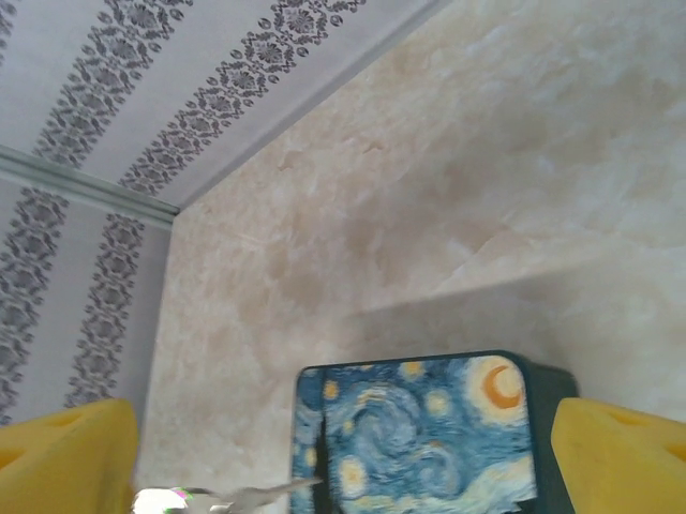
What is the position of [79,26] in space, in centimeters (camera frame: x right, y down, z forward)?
(-30.0, -26.9, 47.6)

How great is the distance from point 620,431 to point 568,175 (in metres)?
0.25

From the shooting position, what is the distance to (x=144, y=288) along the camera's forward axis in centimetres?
79.3

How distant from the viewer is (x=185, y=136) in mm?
655

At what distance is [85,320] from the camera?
70.8cm

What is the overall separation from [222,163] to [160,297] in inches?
11.38

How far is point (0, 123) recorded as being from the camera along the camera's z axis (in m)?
0.62

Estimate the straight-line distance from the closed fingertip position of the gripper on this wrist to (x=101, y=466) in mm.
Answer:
50

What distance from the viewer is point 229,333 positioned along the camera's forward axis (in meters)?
0.55

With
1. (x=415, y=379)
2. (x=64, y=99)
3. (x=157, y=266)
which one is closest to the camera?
(x=415, y=379)

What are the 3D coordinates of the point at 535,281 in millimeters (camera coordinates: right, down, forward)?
(128, 13, 280)

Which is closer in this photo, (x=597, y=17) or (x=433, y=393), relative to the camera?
(x=433, y=393)

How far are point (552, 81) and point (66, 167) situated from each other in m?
0.76

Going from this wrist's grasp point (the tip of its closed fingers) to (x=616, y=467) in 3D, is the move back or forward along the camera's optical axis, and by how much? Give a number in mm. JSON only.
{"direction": "back", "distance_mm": 20}

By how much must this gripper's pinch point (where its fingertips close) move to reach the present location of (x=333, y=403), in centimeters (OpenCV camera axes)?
(-0.7, 5.9, 18.6)

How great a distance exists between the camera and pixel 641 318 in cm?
23.2

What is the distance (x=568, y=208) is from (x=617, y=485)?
0.24 metres

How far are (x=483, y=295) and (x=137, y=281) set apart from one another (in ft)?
2.26

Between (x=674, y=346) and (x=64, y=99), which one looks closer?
(x=674, y=346)

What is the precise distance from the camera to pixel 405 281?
1.180 feet

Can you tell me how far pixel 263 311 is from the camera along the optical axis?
19.91 inches

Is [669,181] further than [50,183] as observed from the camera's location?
No

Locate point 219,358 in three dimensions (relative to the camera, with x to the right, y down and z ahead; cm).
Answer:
(-16.3, 12.7, 55.2)

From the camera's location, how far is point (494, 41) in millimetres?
356

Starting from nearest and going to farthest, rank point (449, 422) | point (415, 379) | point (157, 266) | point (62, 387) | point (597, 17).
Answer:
point (449, 422)
point (415, 379)
point (597, 17)
point (62, 387)
point (157, 266)

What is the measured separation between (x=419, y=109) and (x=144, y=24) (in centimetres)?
33.3

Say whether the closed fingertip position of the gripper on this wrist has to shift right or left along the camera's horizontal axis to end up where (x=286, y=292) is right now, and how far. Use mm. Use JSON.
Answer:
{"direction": "left", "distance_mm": 65}
